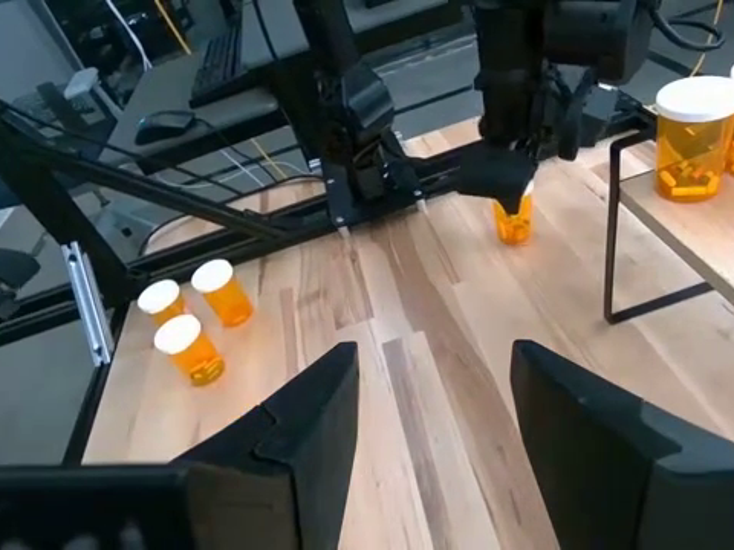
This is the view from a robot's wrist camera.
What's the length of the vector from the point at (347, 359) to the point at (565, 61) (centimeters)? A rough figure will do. 38 centimeters.
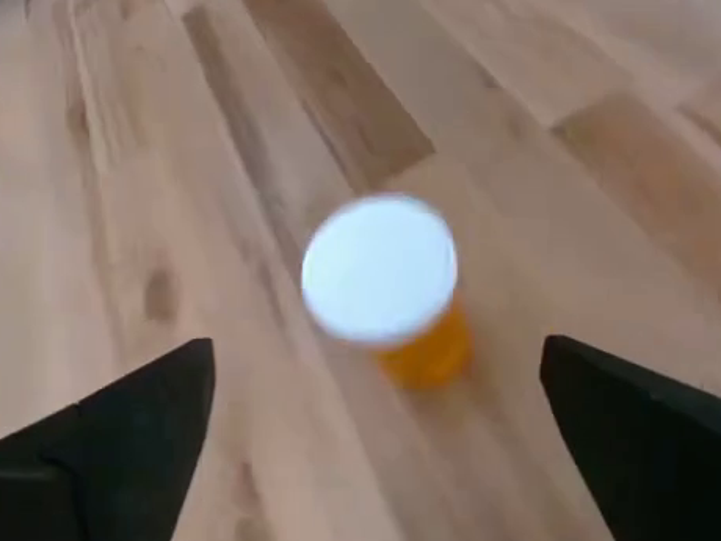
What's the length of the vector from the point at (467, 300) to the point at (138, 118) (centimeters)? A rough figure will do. 24 centimeters.
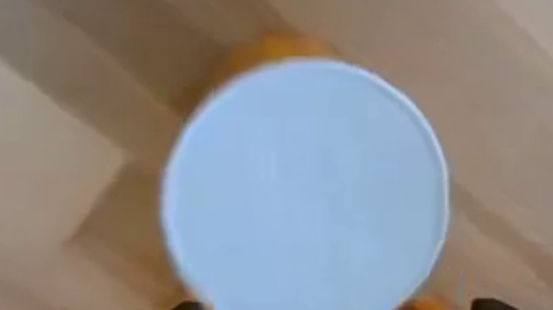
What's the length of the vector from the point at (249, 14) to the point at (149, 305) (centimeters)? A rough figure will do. 8 centimeters.
